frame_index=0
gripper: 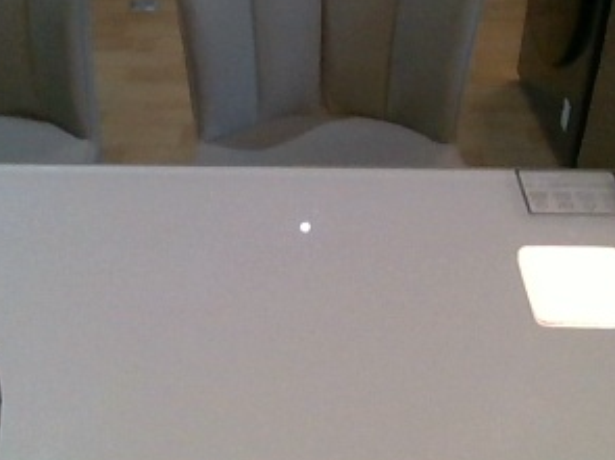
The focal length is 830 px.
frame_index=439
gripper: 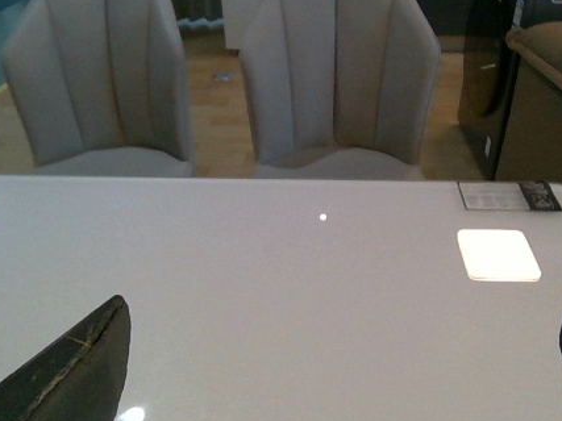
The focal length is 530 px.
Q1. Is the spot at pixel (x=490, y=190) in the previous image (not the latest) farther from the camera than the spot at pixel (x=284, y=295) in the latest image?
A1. yep

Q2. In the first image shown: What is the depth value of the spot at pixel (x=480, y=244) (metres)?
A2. 0.734

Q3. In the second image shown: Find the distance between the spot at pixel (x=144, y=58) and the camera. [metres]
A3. 1.325

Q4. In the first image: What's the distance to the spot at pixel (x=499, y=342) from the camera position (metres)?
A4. 0.633

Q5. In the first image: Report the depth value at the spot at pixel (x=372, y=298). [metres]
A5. 0.670

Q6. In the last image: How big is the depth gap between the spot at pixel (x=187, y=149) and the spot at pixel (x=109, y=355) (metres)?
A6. 1.371

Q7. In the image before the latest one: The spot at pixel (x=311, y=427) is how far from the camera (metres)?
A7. 0.560

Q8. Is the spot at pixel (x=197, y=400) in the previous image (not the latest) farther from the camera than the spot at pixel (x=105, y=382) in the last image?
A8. yep

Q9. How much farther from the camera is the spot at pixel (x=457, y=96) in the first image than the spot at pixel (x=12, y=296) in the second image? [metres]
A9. 0.736

